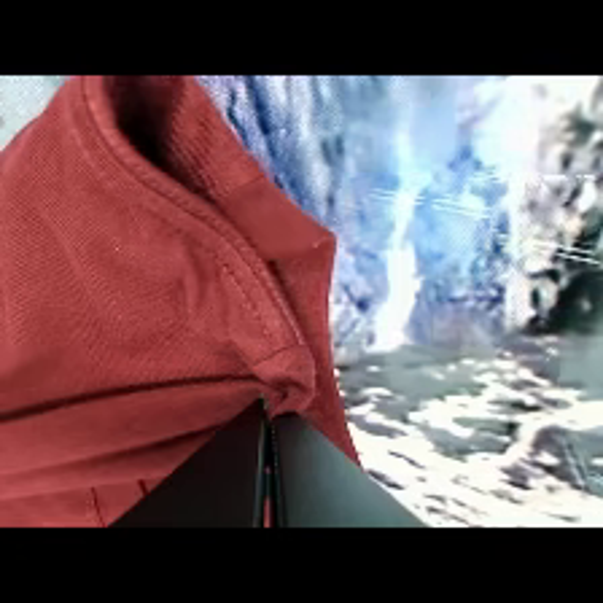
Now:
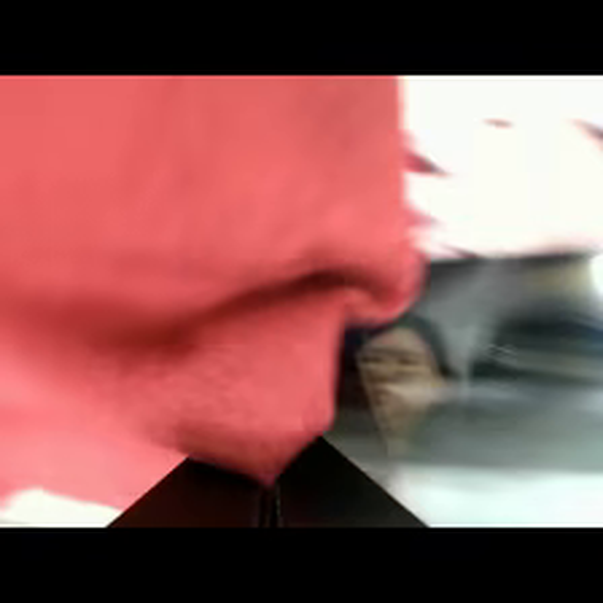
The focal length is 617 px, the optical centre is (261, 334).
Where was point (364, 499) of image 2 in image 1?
on the gripper
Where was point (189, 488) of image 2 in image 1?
on the gripper
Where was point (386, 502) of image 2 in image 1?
on the gripper
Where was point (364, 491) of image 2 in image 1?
on the gripper
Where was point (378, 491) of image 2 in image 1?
on the gripper
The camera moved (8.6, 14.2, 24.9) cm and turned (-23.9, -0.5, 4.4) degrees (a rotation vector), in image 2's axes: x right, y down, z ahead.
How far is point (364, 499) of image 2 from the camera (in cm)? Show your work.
Same point in image 1: it moves with the camera, so can't triangulate
Depth by eye ≈ 13.0 cm
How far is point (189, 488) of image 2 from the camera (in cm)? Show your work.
Same point in image 1: it moves with the camera, so can't triangulate
Depth by eye ≈ 13.3 cm
